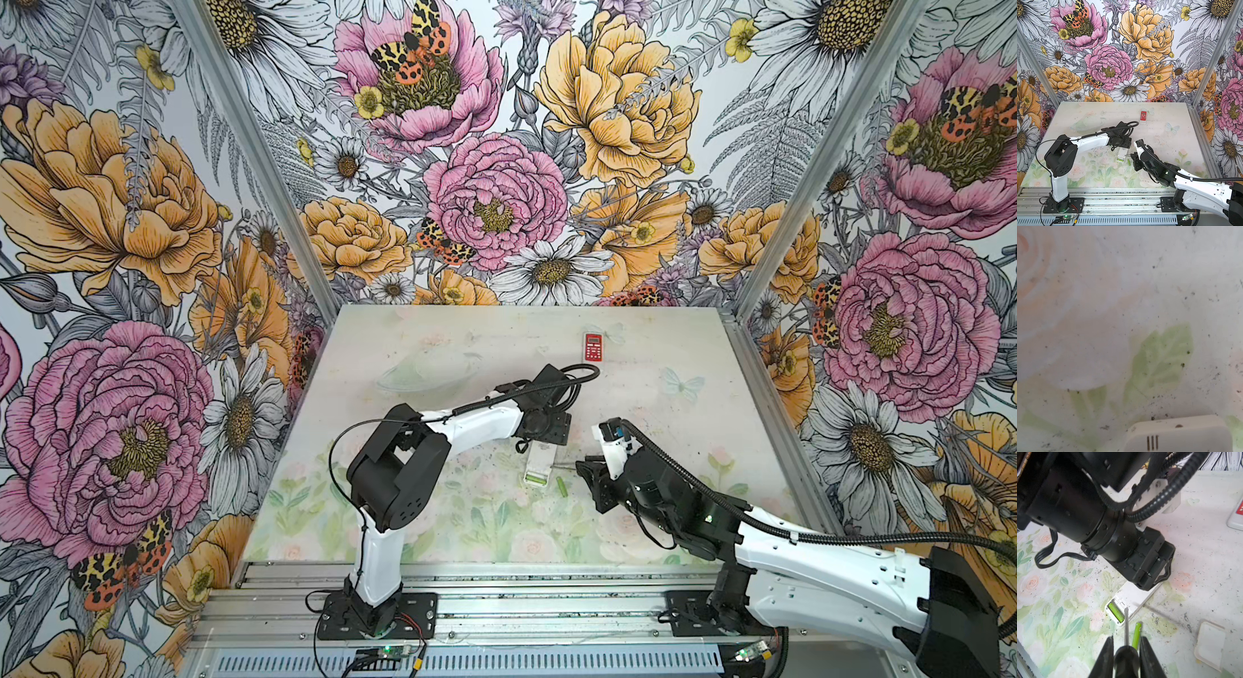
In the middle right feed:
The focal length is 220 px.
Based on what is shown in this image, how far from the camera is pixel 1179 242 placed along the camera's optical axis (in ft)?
0.421

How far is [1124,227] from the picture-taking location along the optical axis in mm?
132

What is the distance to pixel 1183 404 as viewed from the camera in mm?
125

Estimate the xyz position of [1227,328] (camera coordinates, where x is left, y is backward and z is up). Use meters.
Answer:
(-0.058, -0.123, 0.007)

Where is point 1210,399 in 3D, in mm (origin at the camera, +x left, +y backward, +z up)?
(-47, -123, -33)

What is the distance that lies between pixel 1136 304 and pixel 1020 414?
0.081 m

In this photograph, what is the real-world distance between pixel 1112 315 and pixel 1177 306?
1.44 inches

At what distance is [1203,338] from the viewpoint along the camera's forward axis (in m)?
0.125

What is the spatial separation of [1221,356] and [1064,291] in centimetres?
9.2

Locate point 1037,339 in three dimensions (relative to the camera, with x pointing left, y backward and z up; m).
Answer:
(0.045, -0.136, -0.001)

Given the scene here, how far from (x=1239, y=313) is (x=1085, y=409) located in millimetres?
101

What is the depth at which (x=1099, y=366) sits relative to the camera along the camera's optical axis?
0.432 feet

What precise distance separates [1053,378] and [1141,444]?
59 millimetres

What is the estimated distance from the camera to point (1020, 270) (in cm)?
13.8

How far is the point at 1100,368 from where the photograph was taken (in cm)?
13.2

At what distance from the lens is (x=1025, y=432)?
0.444 ft

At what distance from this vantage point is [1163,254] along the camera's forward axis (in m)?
0.129

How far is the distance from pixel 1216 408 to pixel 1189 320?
0.169 feet
